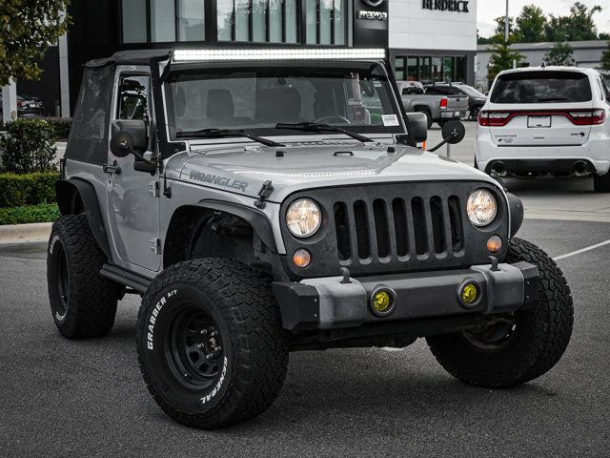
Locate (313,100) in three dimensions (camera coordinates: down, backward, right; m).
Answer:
(-0.78, -6.71, 0.05)

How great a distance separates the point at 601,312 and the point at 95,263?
3772 mm

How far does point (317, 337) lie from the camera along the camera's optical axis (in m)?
5.34

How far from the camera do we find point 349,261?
17.2 ft

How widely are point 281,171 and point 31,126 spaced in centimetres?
1178

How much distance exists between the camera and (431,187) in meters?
5.45

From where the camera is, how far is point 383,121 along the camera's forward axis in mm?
6898

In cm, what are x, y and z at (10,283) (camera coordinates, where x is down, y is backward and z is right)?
(49, -988, -264)

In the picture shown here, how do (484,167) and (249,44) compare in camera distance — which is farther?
(249,44)

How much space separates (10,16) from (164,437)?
9893 millimetres

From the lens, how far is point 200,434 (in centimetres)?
534

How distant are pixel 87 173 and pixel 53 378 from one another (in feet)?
5.17

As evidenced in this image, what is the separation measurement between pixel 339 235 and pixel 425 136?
1933 mm

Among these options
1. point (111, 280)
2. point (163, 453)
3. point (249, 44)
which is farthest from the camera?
point (249, 44)

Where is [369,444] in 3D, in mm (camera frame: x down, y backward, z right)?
(1008, -5164, 302)

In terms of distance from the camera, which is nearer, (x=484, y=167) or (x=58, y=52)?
(x=484, y=167)

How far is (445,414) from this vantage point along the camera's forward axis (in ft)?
18.6

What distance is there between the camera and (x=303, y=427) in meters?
5.44

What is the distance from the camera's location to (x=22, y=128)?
1631 cm

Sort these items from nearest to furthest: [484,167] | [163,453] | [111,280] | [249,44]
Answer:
[163,453]
[111,280]
[484,167]
[249,44]

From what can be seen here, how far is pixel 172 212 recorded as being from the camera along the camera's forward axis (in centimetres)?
615

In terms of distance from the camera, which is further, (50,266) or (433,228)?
(50,266)

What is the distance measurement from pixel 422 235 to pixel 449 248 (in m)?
0.15
